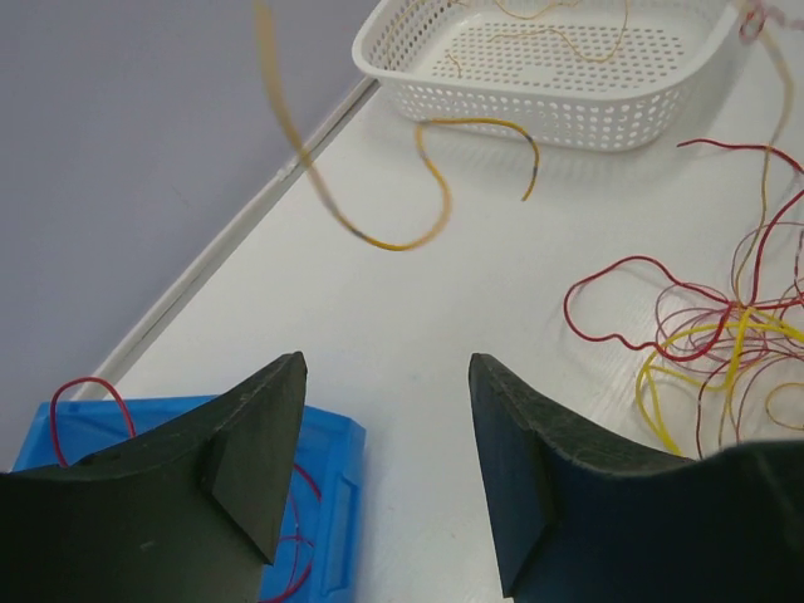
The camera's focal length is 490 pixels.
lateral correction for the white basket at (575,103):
Right.
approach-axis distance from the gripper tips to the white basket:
30.1 centimeters.
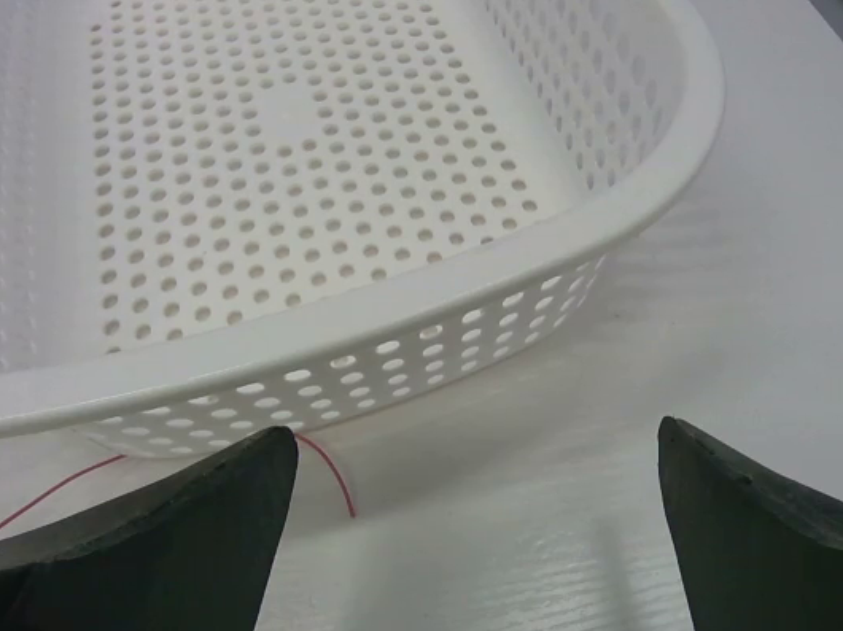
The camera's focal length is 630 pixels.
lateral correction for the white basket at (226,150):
Left.
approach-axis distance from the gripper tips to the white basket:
15.6 centimeters.
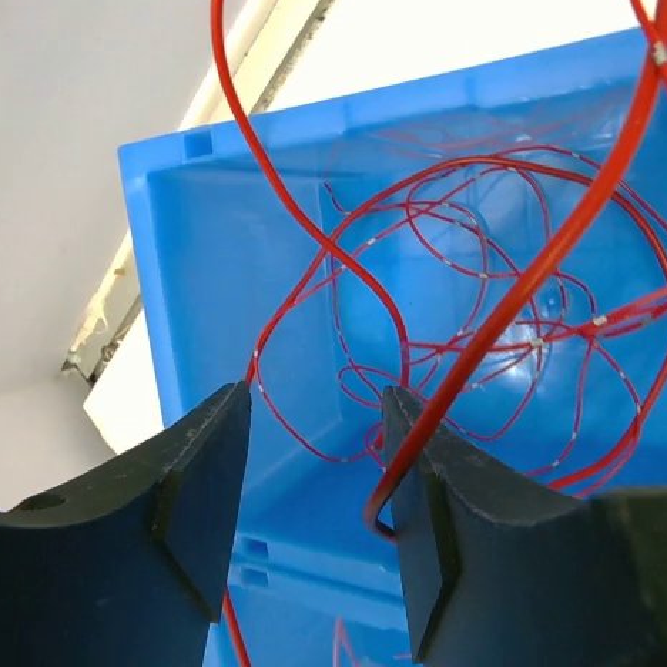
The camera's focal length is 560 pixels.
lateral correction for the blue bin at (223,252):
Left.
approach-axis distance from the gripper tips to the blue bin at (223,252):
8.0 centimeters.
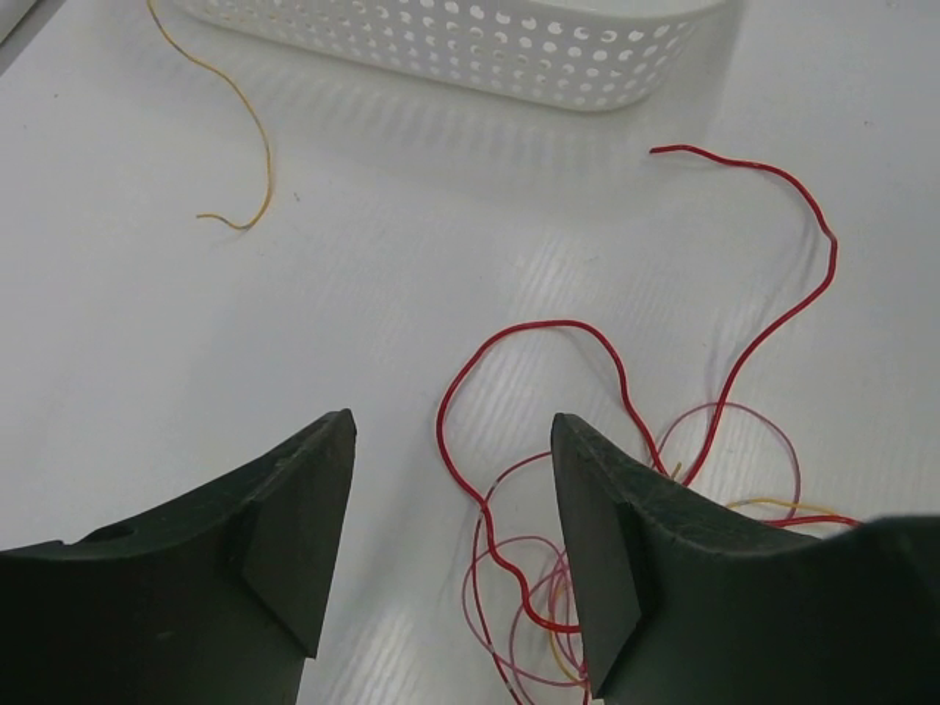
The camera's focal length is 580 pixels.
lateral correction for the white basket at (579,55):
Right.
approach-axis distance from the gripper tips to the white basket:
19.0 centimeters.
